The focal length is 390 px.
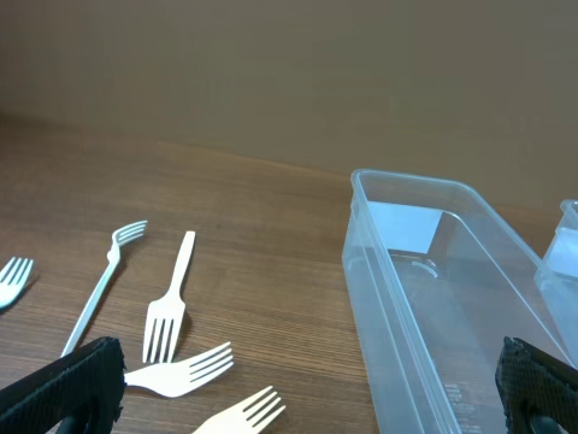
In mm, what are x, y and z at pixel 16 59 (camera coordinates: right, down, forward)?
(-406, -234, 603)

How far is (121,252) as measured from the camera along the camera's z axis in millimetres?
386

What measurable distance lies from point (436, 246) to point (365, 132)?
0.754 ft

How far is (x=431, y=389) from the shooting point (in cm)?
17.3

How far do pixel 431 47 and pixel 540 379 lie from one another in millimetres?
531

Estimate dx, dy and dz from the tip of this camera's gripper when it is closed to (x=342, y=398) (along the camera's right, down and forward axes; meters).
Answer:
(0.034, 0.096, 0.182)

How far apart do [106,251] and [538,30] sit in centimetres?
57.9

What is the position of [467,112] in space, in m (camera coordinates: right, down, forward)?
(0.259, -0.151, 0.550)

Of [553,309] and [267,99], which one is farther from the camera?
[267,99]

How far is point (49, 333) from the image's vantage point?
294 millimetres

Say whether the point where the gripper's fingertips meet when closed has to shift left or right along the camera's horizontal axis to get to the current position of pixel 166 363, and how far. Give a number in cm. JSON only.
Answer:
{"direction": "left", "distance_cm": 9.2}

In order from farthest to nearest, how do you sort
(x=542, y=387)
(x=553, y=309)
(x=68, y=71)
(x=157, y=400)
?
1. (x=68, y=71)
2. (x=553, y=309)
3. (x=157, y=400)
4. (x=542, y=387)

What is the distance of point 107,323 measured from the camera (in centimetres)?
30.9

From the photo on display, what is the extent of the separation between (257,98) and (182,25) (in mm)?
138

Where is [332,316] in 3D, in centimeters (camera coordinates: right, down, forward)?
(4.0, 8.9, 34.7)

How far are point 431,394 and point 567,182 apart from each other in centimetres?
56.7

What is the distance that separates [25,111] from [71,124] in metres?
0.075

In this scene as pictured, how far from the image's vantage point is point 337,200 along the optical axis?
542 mm

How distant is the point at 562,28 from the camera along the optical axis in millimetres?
480

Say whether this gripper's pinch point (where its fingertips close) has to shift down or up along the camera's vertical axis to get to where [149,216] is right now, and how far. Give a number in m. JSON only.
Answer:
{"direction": "up", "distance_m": 0.035}

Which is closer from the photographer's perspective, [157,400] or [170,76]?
[157,400]

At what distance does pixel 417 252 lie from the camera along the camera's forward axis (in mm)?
437

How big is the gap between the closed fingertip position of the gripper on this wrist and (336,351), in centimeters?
23.3

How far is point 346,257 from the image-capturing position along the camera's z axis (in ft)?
1.302

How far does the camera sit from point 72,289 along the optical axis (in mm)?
335

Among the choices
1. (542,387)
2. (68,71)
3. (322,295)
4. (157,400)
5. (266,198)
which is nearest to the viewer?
(542,387)

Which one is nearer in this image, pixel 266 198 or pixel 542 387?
pixel 542 387
